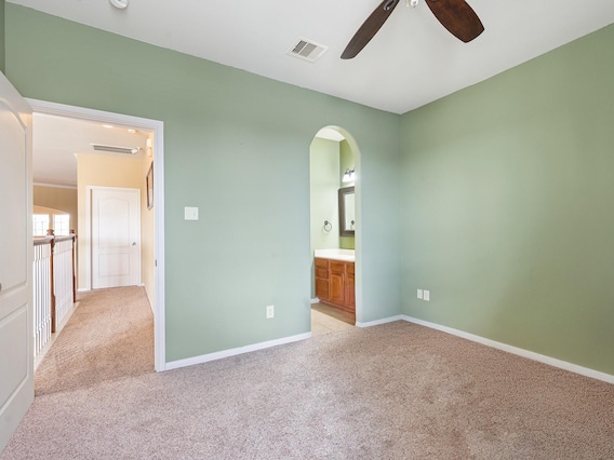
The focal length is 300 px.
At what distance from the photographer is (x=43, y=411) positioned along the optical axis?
1921 millimetres

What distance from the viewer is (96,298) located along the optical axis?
5203mm

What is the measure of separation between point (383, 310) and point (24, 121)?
3.83 meters

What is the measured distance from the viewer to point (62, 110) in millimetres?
2175

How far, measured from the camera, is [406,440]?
1672mm

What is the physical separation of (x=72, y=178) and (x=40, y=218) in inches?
114

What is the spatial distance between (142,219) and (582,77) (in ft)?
23.1

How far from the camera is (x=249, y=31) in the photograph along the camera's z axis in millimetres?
2334

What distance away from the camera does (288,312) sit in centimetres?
314

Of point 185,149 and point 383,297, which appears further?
point 383,297

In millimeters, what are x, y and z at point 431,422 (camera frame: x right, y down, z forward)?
(758, 1174, 1829)

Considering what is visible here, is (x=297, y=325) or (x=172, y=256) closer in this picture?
(x=172, y=256)

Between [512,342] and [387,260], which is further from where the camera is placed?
[387,260]

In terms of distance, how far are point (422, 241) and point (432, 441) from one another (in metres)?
2.44

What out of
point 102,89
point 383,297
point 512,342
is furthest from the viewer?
point 383,297

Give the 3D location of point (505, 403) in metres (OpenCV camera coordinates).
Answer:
(1.34, 1.18, 2.05)

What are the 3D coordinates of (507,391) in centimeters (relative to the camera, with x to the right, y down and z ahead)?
(146, 118, 220)

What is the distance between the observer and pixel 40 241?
110 inches

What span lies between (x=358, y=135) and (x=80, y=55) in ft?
8.99

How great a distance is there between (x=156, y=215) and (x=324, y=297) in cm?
285

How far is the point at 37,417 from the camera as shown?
6.11 ft

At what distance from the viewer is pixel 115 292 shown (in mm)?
5757

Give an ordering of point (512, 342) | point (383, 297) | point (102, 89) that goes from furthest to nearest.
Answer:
point (383, 297) > point (512, 342) > point (102, 89)
